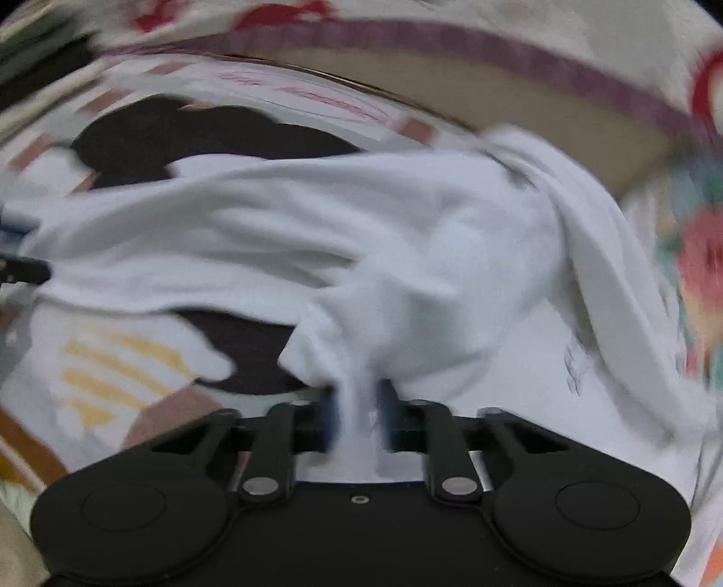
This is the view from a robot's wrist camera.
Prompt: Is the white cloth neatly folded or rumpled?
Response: Rumpled

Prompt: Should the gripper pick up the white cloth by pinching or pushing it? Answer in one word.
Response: Pinching

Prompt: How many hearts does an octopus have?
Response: An octopus has three hearts.

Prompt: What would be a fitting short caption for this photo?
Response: Gripper over rumpled white fabric

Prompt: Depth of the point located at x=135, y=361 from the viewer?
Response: 18.0 centimetres

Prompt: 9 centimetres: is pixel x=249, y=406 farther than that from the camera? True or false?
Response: true

